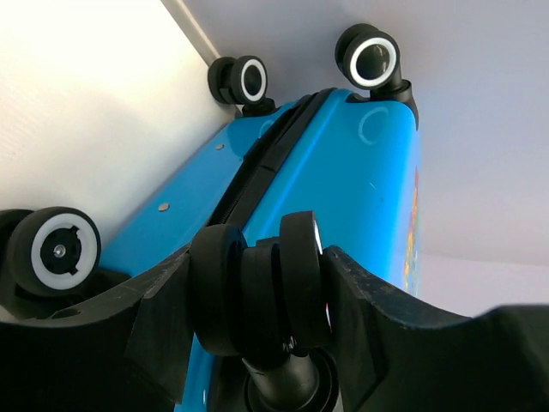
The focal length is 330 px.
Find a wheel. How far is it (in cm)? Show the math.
Position in the image: (296, 275)
Edges: (295, 213), (311, 348)
Span in pixels = √((311 - 295)² + (348 - 213)²) = 136 px
Physical span ≈ 5.1 cm
Distance from the camera = focal length · physical span / span in pixels = 330 · 5.1 / 136 = 12.4 cm
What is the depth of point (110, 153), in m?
0.27
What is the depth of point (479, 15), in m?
0.29
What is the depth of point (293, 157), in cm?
28.7
